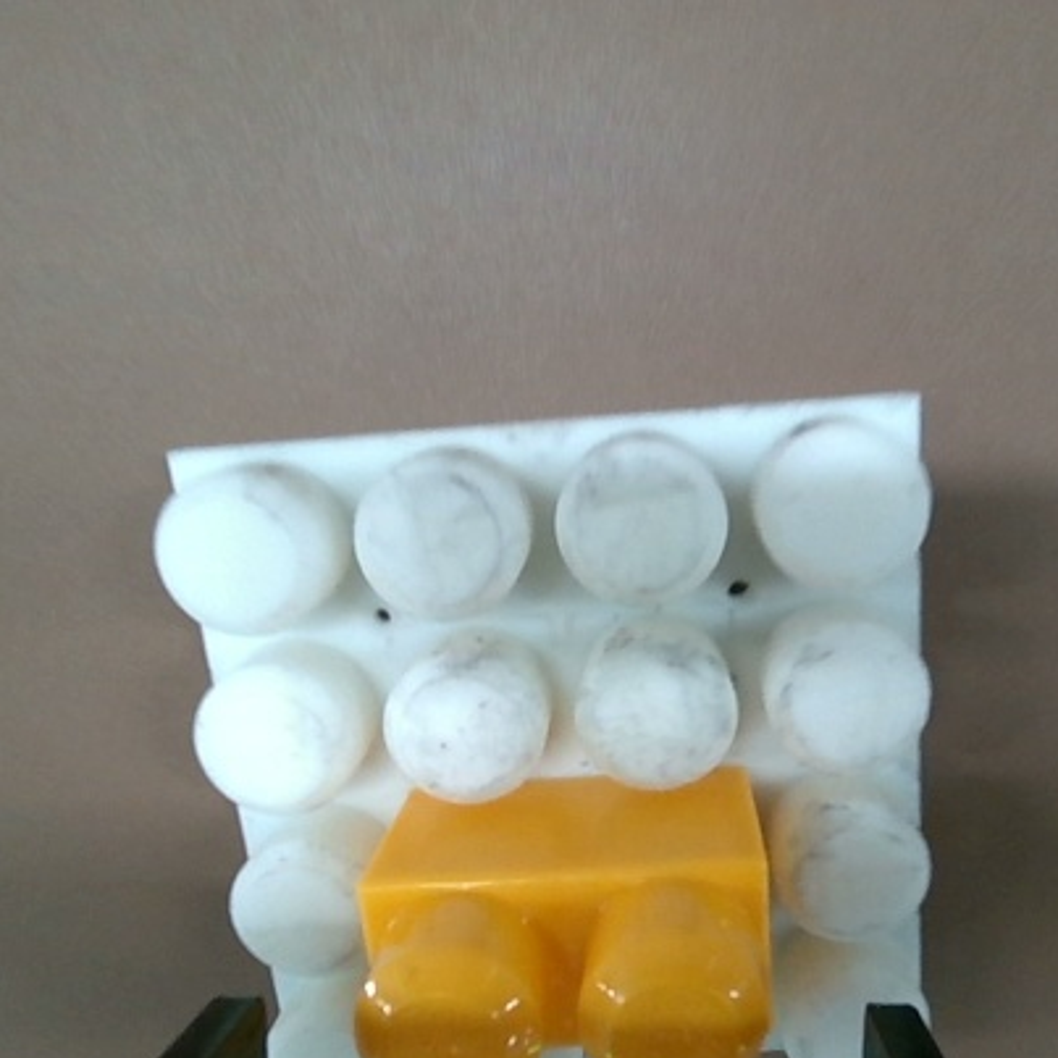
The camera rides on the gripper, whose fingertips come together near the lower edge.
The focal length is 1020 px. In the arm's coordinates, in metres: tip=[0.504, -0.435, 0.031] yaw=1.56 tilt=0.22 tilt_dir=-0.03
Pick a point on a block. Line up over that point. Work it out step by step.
Block: pixel (565, 928)
Where the gripper would land: (569, 1026)
Offset right in the image ≈ 0.001 m
Offset up in the image ≈ 0.020 m
Image right, in the arm's axes = (cos(yaw), sin(yaw)) = (cos(1.56), sin(1.56)) = (0.011, 1.000)
Image up, in the arm's axes = (-sin(yaw), cos(yaw)) = (-1.000, 0.011)
Move = offset right × image right + offset up × image up = 0.001 × (0.011, 1.000) + 0.020 × (-1.000, 0.011) = (-0.020, 0.001) m
Goal = tip + move = (0.504, -0.435) + (-0.020, 0.001) = (0.484, -0.434) m
Length of the move = √((-0.020)² + 0.001²) = 0.02002 m
Lined up before the move (within 0.02 m)? 0.02002 ≥ 0.02, so no
